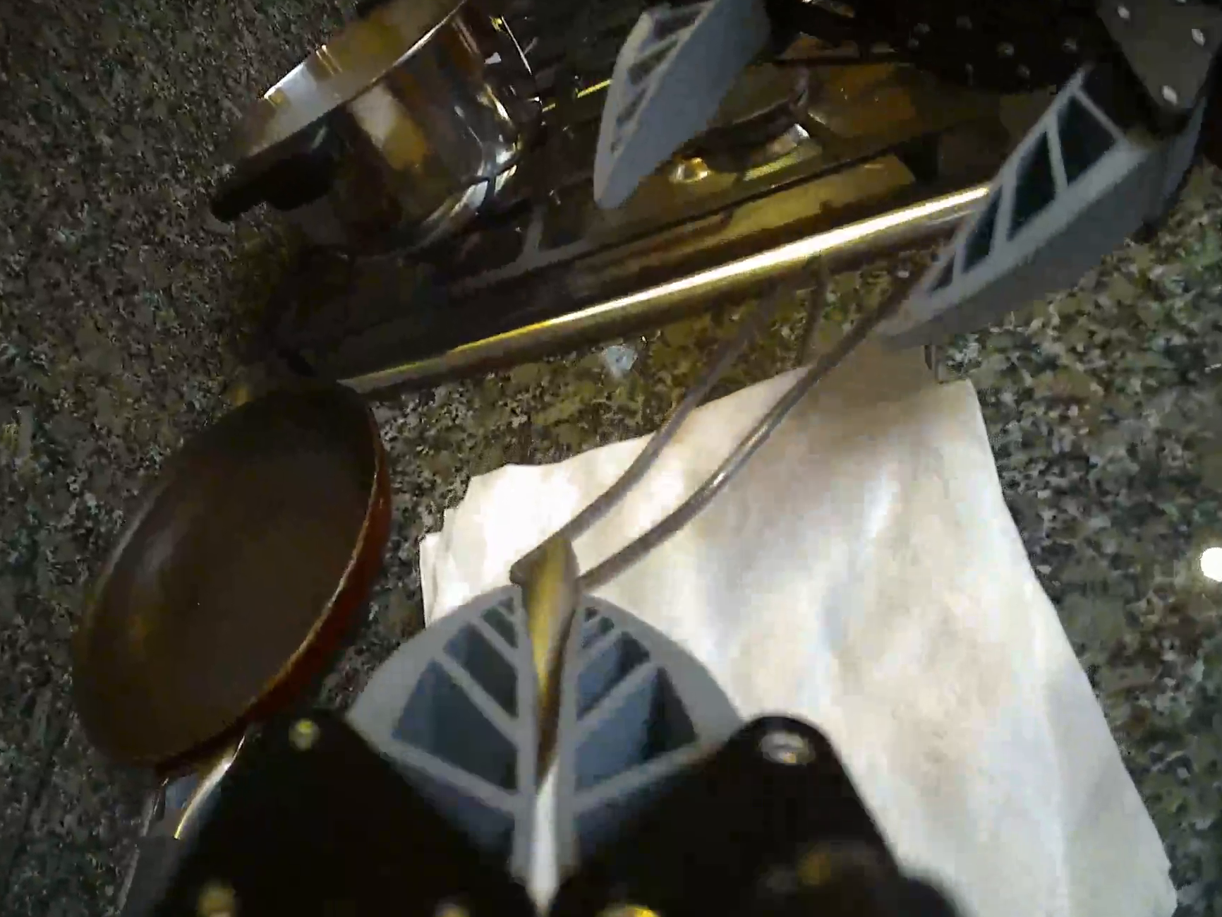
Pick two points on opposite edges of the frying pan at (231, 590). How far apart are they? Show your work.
True span: about 20.3 cm
Edges: (127, 762), (348, 390)
Span in the image = sqrt((348 - 127)^2 + (762 - 390)^2) = 433 px
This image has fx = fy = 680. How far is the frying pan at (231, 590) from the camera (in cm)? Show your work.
Distance from the camera = focal length * true span / span in the image = 680 * 20.3 / 433 = 31.9 cm
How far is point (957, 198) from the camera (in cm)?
28.1
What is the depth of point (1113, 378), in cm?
20.9
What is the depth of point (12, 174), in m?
0.401
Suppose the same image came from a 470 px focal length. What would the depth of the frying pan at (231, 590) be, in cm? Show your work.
Distance from the camera = focal length * true span / span in the image = 470 * 20.3 / 433 = 22.0 cm
